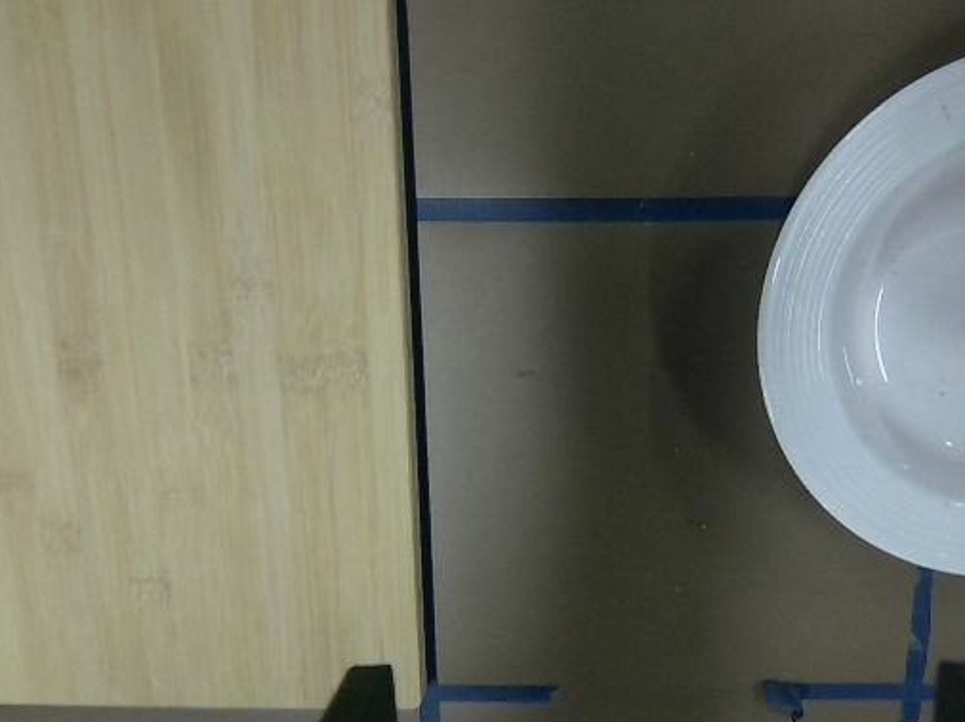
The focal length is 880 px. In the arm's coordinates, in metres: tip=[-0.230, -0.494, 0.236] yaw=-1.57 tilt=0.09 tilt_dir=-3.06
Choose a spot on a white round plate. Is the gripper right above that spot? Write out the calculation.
White round plate: at (923, 421)
Spot straight below the gripper: (615, 387)
Offset right in the picture ≈ 0.136 m
Offset up in the picture ≈ -0.017 m
Picture right, in the arm's axes = (cos(yaw), sin(yaw)) = (cos(-1.57), sin(-1.57)) = (0.001, -1.000)
Picture up, in the arm's axes = (-sin(yaw), cos(yaw)) = (1.000, 0.001)
Move = offset right × picture right + offset up × picture up = 0.136 × (0.001, -1.000) + (-0.017) × (1.000, 0.001) = (-0.017, -0.136) m
Goal = tip + move = (-0.230, -0.494) + (-0.017, -0.136) = (-0.247, -0.630) m
Length of the move = √((-0.017)² + (-0.136)²) = 0.137 m
Lined up (within 0.02 m)? 0.137 ≥ 0.02, so no
